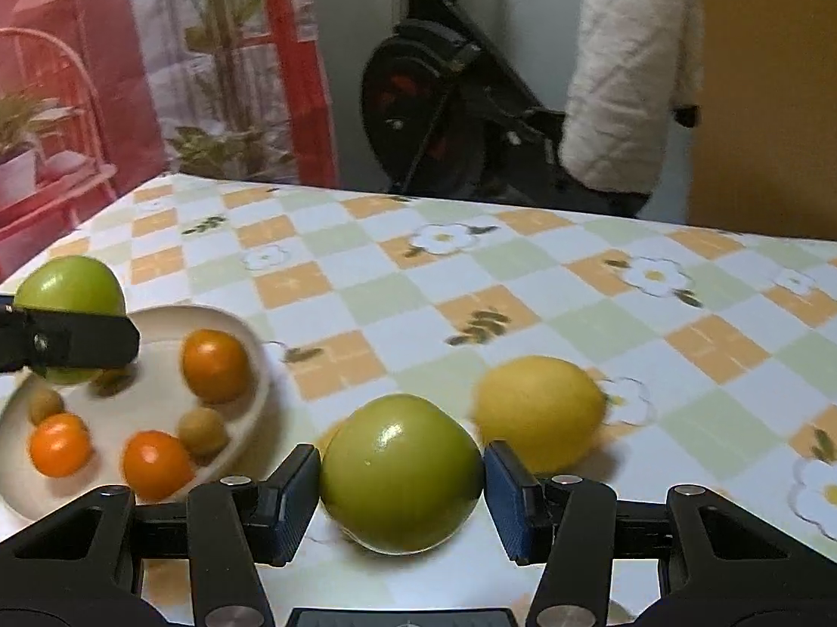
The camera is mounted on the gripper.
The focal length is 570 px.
Prompt: If a tracker's offset is estimated x minus true x (rightward positive), and it put the estimate on the lemon at pixel 538,403 when the truth was the orange at pixel 156,464, is the offset positive or negative? Format: JSON
Response: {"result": "positive"}

Prompt: If the two were slid sideways, each keeping its distance from the camera, until they overlapped in the picture, which of the green apple at pixel 399,486 or the orange at pixel 156,464 would be partly hidden? Format: JSON
Response: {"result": "the orange"}

Prompt: After a left-right flip of the picture, where would the green apple at pixel 399,486 sit relative to the lemon at pixel 538,403: right or left? Format: JSON
Response: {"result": "right"}

Prompt: First claim: the lemon at pixel 538,403 is not nearer the camera than the green apple at pixel 399,486. Second claim: the green apple at pixel 399,486 is not nearer the camera than the lemon at pixel 538,403. Which is mistaken, the first claim or the second claim? Format: JSON
Response: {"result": "the second claim"}

